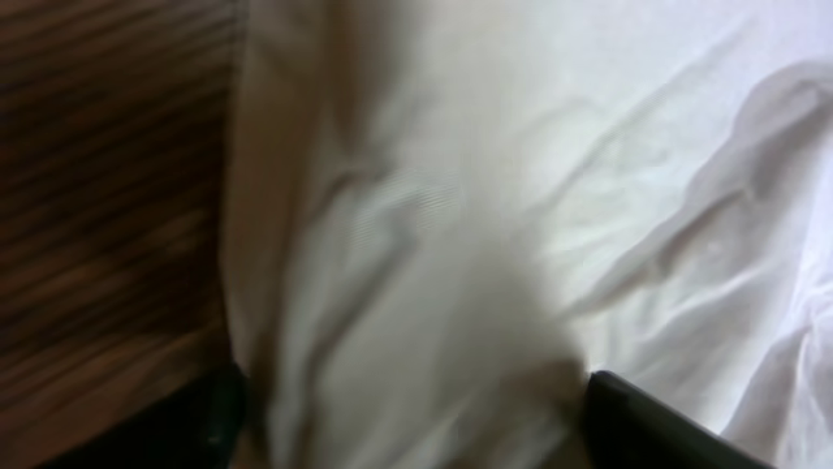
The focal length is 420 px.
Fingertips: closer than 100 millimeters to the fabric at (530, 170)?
yes
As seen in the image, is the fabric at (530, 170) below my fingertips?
no
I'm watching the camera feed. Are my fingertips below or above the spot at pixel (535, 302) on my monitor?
below
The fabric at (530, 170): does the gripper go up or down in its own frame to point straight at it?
up
